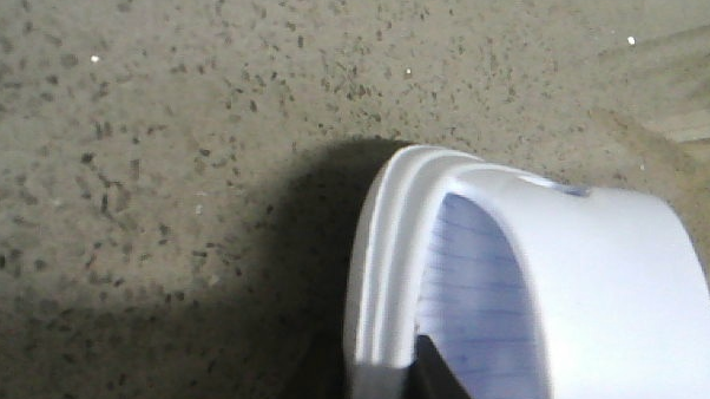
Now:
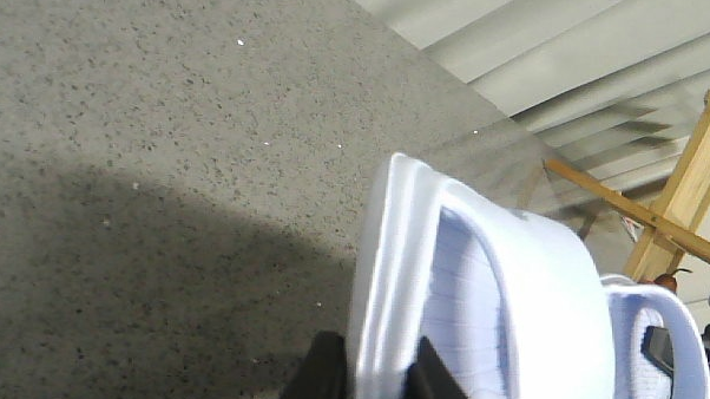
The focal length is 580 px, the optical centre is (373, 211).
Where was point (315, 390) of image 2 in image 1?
on the gripper
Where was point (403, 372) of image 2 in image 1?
moved
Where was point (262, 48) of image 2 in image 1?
out of view
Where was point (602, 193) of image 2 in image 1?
out of view
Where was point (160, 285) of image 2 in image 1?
hidden
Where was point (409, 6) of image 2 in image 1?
out of view
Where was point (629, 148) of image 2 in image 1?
out of view
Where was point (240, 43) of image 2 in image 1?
out of view
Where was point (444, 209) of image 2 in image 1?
moved
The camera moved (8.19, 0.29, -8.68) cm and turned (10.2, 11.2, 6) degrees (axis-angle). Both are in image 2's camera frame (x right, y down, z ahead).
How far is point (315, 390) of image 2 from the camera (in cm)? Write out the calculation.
Match in image 1: it moves with the camera, so can't triangulate
Depth ~ 8.8 cm
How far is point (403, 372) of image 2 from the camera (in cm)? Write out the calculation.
Match in image 1: it moved, so can't triangulate
Depth ~ 9.7 cm
